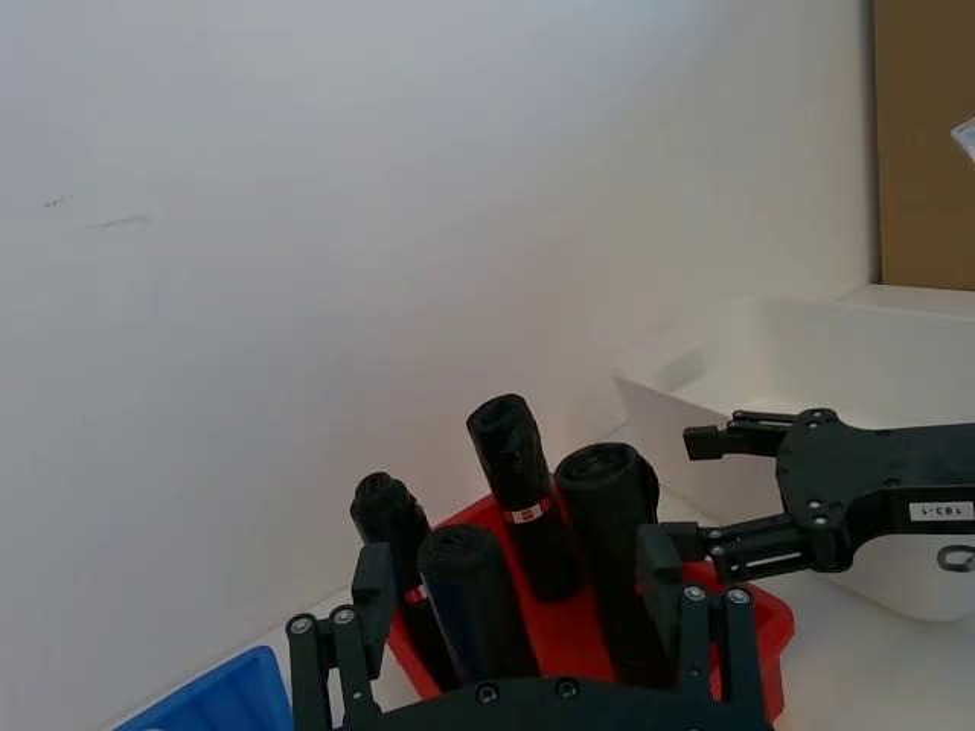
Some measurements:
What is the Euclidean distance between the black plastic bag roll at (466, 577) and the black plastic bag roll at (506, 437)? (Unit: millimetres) 130
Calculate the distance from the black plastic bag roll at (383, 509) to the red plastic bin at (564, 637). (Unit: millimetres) 172
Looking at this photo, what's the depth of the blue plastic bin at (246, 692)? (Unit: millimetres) 385
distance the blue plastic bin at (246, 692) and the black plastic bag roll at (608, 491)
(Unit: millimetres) 277
